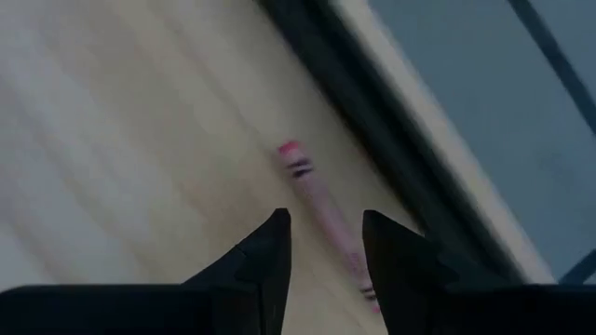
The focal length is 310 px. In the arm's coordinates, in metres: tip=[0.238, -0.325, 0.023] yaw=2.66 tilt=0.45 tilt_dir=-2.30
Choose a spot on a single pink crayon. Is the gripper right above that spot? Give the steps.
Single pink crayon: pixel (318, 205)
Where the gripper would land: (320, 217)
Gap right in the image ≈ -0.001 m
Gap up in the image ≈ 0.005 m
Image right, in the arm's axes = (cos(yaw), sin(yaw)) = (cos(2.66), sin(2.66)) = (-0.886, 0.463)
Image up, in the arm's axes = (-sin(yaw), cos(yaw)) = (-0.463, -0.886)
Move = gap right × image right + gap up × image up = -0.001 × (-0.886, 0.463) + 0.005 × (-0.463, -0.886) = (-0.001, -0.005) m
New position = tip + move = (0.238, -0.325) + (-0.001, -0.005) = (0.237, -0.330) m
Distance to move = √((-0.001)² + (-0.005)²) = 0.005 m
Lined up (within 0.02 m)? 0.005 < 0.02, so yes
